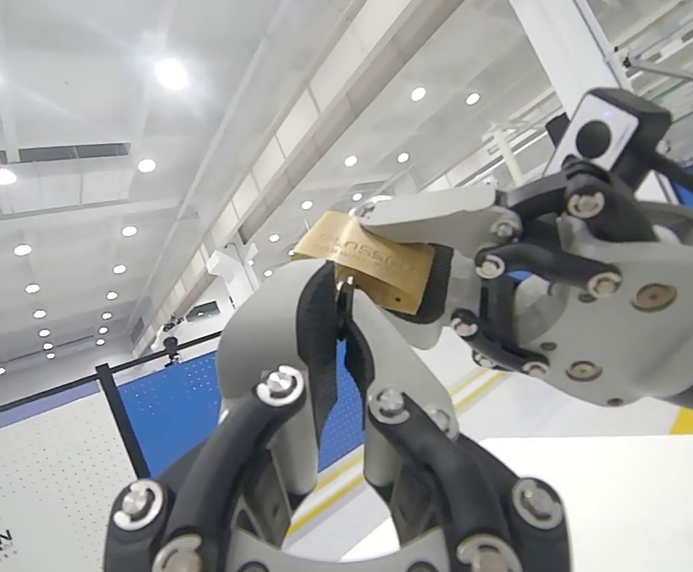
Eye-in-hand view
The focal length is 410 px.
- what depth is point [605, 526] at
- 39.0 cm.
- Which is further into the scene, point [66, 570] or point [534, 452]?
- My answer is point [66, 570].
- How far from the camera would you say point [620, 537] is?
- About 36.7 cm from the camera.
- From this vantage point, how far off is point [681, 487]?
- Estimated at 39.3 cm.
- Along the viewing direction, how far away is point [641, 516]?
- I'd estimate 37.9 cm.
